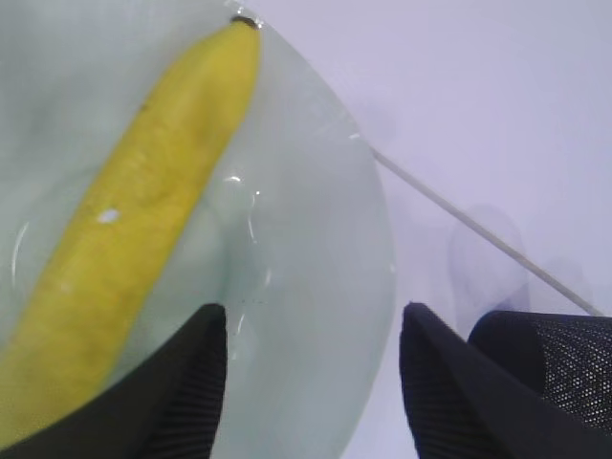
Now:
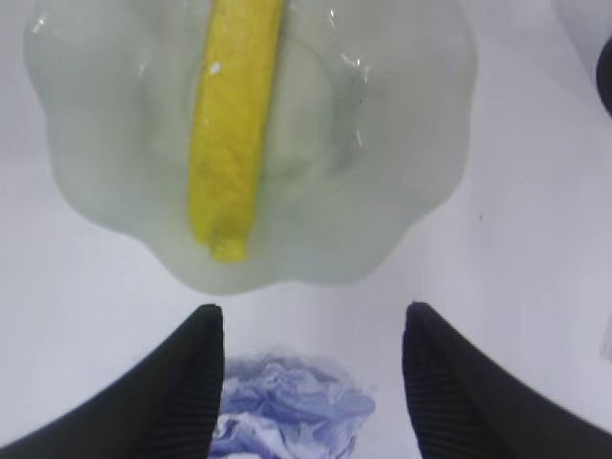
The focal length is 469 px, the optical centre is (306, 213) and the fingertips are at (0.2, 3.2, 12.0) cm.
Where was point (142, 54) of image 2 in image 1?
out of view
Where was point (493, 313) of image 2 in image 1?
out of view
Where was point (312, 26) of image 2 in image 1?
[230, 192]
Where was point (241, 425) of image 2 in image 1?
out of view
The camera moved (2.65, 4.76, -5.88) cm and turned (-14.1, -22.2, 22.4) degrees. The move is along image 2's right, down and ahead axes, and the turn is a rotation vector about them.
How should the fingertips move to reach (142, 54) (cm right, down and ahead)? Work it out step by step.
Match in image 1: out of view, so can't triangulate
Depth by eye ≈ 26.0 cm
Right of the camera = (x - centre x) × depth / focal length = (142 - 306) × 26.0 / 469 = -9.1 cm
Down from the camera = (y - centre y) × depth / focal length = (54 - 213) × 26.0 / 469 = -8.8 cm
From the fingertips = (right, down, depth) - fingertips = (-9.1, -8.8, 26.0) - (0.2, 3.2, 12.0) = (-9.3, -12.0, 14.0) cm
Would the fingertips close on that exact spot? no
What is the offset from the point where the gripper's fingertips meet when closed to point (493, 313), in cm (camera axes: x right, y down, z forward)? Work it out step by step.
Match in image 1: out of view, so can't triangulate
Depth by eye ≈ 30.0 cm
Right of the camera = (x - centre x) × depth / focal length = (493 - 306) × 30.0 / 469 = 12.0 cm
Down from the camera = (y - centre y) × depth / focal length = (313 - 213) × 30.0 / 469 = 6.4 cm
From the fingertips = (right, down, depth) - fingertips = (12.0, 6.4, 30.0) - (0.2, 3.2, 12.0) = (11.8, 3.2, 18.0) cm
Would the fingertips close on that exact spot? no
